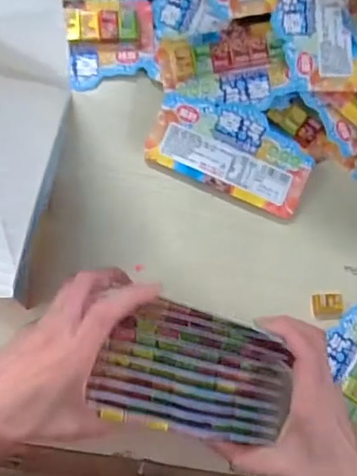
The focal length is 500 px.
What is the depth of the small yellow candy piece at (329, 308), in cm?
45.3
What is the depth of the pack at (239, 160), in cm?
45.1
